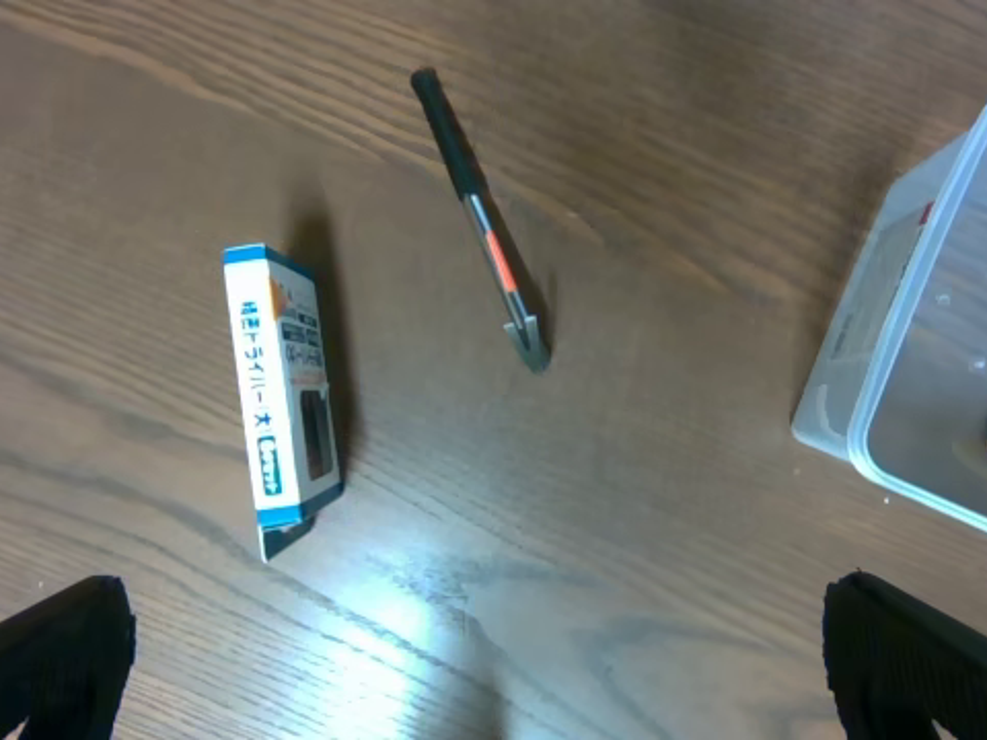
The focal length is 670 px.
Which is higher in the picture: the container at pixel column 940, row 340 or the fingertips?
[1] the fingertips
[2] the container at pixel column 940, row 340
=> [2] the container at pixel column 940, row 340
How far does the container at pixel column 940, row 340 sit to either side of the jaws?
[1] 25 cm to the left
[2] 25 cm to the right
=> [2] 25 cm to the right
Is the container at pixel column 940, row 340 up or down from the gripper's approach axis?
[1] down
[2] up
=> [1] down
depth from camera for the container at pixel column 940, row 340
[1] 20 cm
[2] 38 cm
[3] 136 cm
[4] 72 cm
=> [2] 38 cm
